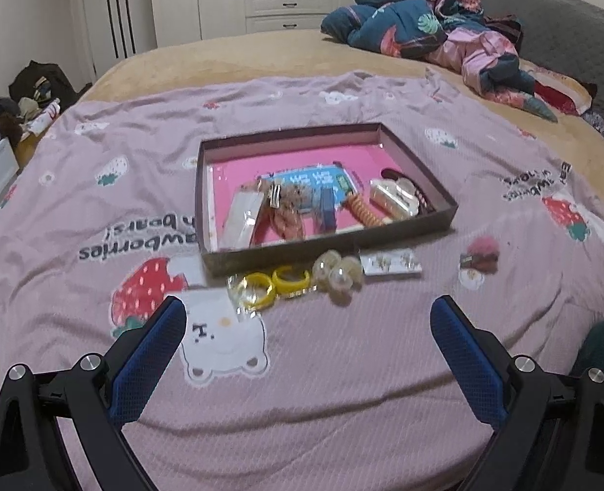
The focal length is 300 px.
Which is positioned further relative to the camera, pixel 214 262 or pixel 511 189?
pixel 511 189

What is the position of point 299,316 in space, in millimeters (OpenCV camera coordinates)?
(-2, 65, 272)

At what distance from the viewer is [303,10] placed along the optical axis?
6.757ft

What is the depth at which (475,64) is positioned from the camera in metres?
0.733

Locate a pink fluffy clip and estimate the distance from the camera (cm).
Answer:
[482, 250], 29.3 cm

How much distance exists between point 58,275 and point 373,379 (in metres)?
0.365

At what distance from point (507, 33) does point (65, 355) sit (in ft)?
6.830

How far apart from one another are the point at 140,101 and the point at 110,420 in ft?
2.490

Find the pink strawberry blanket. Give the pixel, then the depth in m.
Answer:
[110, 180], 0.393 m

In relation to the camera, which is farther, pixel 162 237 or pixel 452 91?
pixel 452 91

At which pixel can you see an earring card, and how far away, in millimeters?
(391, 262), 305 millimeters

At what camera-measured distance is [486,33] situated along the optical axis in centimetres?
70.3

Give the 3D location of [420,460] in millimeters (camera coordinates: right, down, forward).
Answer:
(92, 174, 181)

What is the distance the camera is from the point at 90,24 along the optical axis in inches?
72.41

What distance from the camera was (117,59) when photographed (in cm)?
227.1

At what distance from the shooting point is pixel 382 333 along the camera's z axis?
0.257 m

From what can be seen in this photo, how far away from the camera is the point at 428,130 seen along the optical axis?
51.1 cm

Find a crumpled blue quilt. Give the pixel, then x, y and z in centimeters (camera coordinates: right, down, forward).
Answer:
(410, 11), at (45.4, -96.5, 91.2)

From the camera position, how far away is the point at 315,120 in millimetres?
522

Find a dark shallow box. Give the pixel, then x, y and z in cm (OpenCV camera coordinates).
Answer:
[418, 162], at (16.9, -11.8, 40.1)

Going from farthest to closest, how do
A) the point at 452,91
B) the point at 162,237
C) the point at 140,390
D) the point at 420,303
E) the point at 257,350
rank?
the point at 452,91, the point at 162,237, the point at 420,303, the point at 257,350, the point at 140,390

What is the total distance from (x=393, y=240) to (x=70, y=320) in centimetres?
36.7
